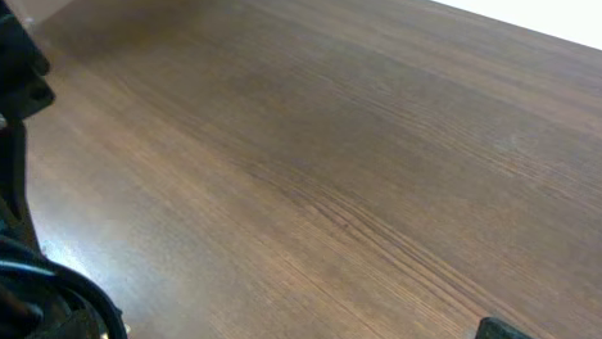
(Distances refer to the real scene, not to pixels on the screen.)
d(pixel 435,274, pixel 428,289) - 1.9 cm.
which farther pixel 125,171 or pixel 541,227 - Pixel 125,171.
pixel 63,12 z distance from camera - 87.3 cm.
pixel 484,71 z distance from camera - 59.0 cm.
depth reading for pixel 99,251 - 51.8 cm.
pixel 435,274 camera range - 43.7 cm.
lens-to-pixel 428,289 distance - 42.9 cm.
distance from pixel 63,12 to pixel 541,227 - 95.7 cm.
